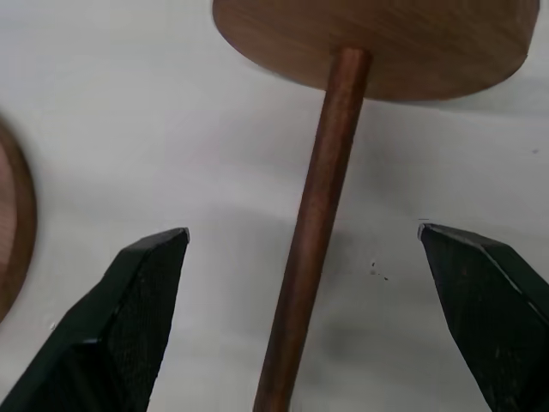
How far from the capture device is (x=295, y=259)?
0.350 ft

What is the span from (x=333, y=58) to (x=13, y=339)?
0.632 ft

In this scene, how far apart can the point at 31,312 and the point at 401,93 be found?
7.69 inches

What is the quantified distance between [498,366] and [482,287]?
0.050 ft

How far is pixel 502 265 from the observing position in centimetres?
6.7

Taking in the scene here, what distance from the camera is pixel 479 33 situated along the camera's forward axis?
90 mm

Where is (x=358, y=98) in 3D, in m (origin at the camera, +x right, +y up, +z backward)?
(0.028, 0.035, -0.110)

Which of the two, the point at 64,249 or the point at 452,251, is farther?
the point at 64,249

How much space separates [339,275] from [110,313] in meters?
0.092

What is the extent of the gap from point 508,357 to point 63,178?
18.7 cm

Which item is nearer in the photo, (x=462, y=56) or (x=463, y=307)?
(x=463, y=307)

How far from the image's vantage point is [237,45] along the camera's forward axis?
127 millimetres

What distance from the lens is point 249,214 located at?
149mm

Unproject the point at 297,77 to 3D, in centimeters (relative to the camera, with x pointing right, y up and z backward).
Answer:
(1.0, 5.5, -14.3)

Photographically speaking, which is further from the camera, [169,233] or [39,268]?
[39,268]

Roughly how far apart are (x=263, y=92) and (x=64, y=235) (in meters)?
0.120

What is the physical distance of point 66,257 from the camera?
0.164 m

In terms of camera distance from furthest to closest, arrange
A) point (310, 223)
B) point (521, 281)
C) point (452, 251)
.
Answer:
point (310, 223), point (452, 251), point (521, 281)

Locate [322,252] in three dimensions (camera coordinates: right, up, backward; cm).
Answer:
(1.6, -1.5, -10.8)

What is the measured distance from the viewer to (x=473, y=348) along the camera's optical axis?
0.248 ft

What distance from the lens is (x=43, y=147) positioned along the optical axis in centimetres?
17.0

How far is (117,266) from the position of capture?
7.0 cm

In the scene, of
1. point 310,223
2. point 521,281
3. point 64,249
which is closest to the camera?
point 521,281
